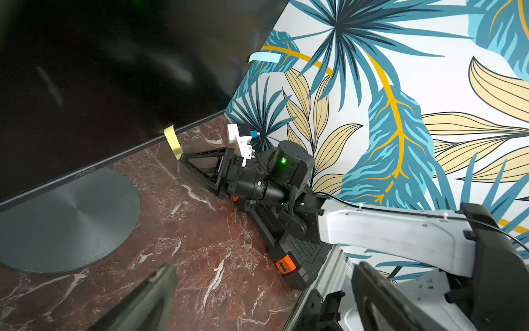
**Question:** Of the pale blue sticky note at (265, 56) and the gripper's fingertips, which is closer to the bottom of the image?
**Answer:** The gripper's fingertips

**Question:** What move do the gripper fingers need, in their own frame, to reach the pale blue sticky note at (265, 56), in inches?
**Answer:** Right: 0.1 inches / up: 4.0 inches / forward: 14.7 inches

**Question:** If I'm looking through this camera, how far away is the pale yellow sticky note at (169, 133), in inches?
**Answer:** 13.4 inches

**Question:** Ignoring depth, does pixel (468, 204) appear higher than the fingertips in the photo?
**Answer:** Yes

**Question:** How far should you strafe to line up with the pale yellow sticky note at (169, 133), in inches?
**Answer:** Left: 6.8 inches

